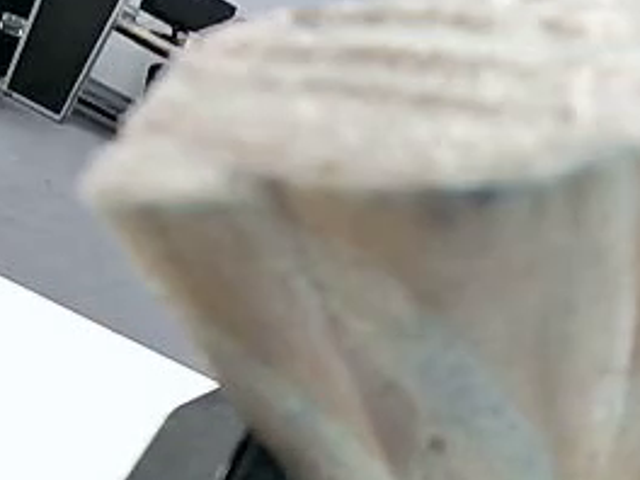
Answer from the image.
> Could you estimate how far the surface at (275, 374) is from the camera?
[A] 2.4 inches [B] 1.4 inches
A
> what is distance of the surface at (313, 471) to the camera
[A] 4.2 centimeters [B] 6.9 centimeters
B
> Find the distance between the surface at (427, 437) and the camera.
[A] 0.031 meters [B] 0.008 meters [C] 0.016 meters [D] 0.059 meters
D
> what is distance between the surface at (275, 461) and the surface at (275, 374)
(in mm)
14 millimeters
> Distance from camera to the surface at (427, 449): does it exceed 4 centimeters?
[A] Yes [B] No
A
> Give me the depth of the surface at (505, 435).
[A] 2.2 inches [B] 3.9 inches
A
